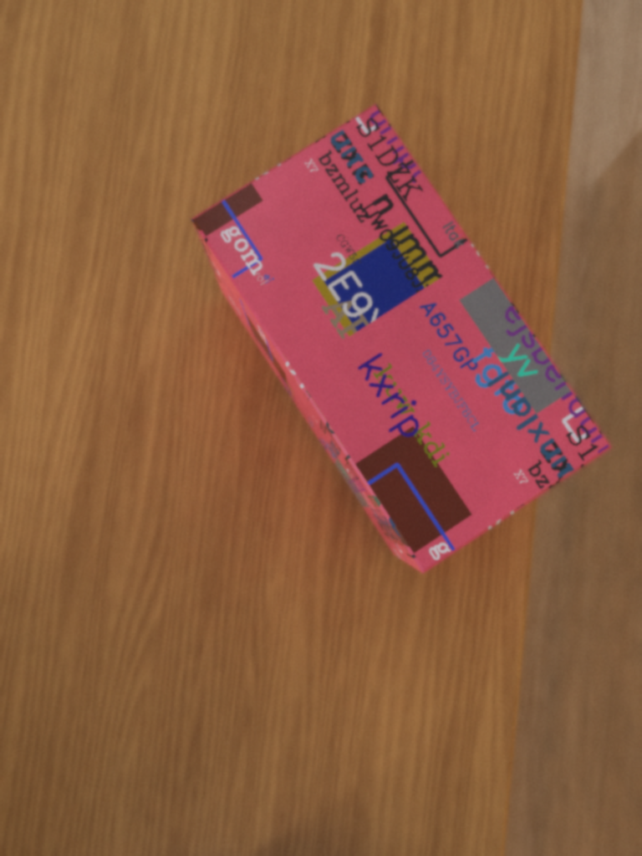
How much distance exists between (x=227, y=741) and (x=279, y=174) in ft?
0.636

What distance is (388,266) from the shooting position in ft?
0.710

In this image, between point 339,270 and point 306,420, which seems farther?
point 306,420

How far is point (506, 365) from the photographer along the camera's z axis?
0.702ft

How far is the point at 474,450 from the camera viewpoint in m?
0.212

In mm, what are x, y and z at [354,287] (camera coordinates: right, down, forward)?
(9, -39, 216)

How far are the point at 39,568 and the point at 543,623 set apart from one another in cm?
100.5

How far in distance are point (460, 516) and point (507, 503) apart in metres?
0.013

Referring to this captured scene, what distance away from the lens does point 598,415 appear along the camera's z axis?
1084mm

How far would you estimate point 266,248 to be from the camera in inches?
8.52

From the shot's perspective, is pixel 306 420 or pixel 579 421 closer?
pixel 579 421

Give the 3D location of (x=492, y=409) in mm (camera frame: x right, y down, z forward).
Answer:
(47, -5, 213)

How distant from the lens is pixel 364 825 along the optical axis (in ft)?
0.911

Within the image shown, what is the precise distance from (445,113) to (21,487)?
21.4 centimetres

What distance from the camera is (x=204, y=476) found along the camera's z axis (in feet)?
0.947

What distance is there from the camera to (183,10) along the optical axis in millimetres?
306

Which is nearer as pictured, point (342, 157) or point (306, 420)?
point (342, 157)

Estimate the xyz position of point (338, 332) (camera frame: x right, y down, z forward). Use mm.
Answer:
(5, -26, 214)

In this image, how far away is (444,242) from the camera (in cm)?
21.7

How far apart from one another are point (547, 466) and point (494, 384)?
0.086ft

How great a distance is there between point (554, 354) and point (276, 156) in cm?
97.3
